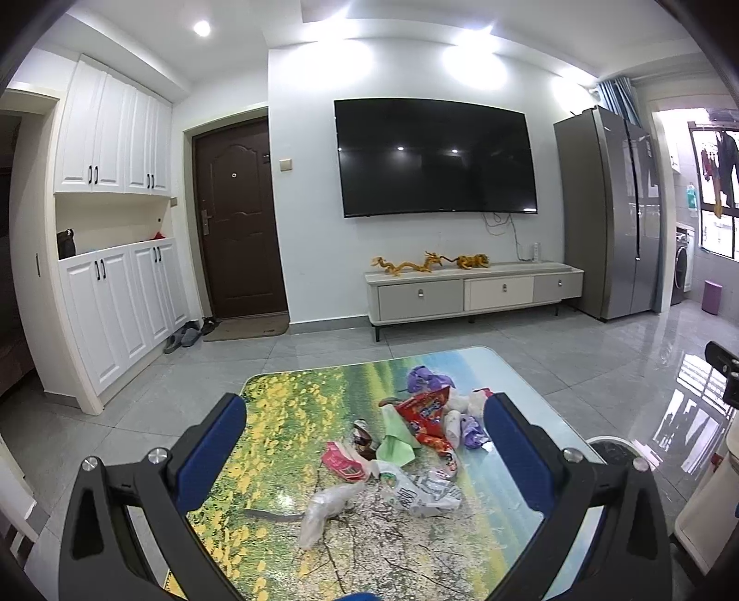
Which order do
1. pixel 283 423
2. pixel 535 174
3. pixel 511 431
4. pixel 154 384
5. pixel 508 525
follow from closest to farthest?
1. pixel 511 431
2. pixel 508 525
3. pixel 283 423
4. pixel 154 384
5. pixel 535 174

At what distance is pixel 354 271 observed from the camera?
202.7cm

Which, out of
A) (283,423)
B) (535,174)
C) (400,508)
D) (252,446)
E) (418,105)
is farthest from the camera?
(535,174)

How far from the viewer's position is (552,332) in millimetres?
1688

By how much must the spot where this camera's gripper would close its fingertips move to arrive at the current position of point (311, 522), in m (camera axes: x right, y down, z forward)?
(-0.059, 0.200, 0.117)

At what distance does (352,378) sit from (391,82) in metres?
2.130

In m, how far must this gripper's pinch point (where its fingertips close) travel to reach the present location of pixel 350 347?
1.713

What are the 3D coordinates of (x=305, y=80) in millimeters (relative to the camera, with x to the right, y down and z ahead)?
(-444, -1723, 1572)

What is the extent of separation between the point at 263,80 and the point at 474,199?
2.137 m

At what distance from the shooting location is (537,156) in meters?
1.831

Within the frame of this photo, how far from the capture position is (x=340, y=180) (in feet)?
5.987

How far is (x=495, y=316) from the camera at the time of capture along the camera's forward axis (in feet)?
6.761

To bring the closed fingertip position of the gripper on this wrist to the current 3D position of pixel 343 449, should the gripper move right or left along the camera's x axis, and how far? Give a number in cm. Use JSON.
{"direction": "left", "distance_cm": 2.9}

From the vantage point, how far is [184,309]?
235.4 centimetres

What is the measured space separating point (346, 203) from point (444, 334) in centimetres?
110.7

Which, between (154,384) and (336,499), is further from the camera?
(154,384)

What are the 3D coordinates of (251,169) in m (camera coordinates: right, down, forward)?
(-1.079, -1.333, 2.290)

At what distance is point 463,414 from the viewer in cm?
41.0

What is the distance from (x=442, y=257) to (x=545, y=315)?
1009 millimetres

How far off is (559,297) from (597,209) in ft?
2.639

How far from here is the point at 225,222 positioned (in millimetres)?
2420

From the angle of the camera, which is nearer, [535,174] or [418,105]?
[418,105]

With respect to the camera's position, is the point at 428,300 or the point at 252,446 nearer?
the point at 252,446

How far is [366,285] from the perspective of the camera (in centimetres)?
188.5

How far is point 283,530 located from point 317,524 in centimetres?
4.8

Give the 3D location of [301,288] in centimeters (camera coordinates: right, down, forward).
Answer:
(-47.1, -16.8, 205.4)

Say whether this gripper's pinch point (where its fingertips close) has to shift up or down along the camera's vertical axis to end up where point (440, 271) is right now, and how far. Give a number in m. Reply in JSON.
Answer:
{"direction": "up", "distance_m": 0.312}
